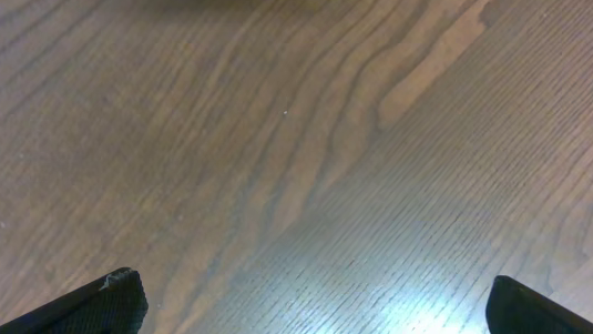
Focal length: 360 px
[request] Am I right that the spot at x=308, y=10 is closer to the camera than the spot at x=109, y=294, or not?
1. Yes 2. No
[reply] 2
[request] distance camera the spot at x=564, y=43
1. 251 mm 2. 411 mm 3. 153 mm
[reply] 1
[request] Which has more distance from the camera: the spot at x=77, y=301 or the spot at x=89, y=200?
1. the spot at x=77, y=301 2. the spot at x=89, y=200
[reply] 2
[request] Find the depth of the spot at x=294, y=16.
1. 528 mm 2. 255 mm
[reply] 2
